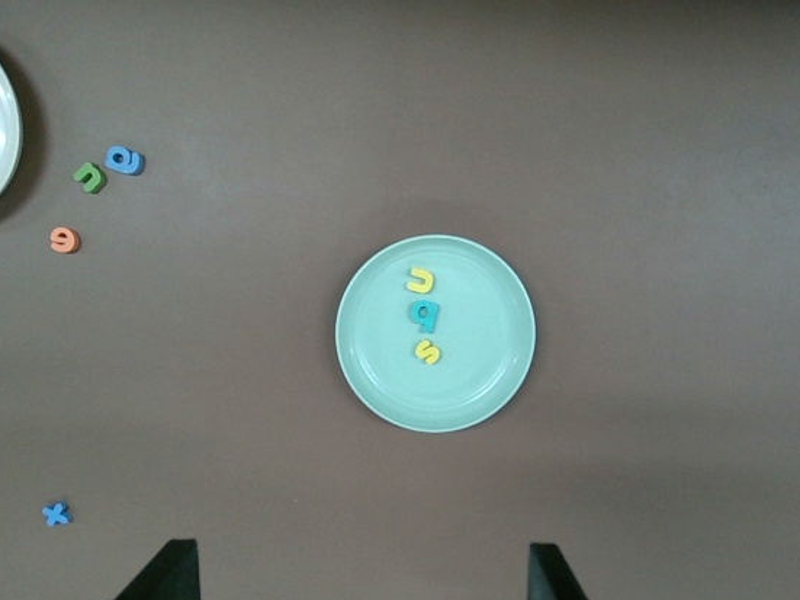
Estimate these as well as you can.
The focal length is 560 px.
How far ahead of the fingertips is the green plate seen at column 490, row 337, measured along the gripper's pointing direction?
42 cm in the pointing direction.
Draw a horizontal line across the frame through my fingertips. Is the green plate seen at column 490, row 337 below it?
No.
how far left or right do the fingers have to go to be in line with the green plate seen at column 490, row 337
10 cm right to line up with the green plate seen at column 490, row 337.
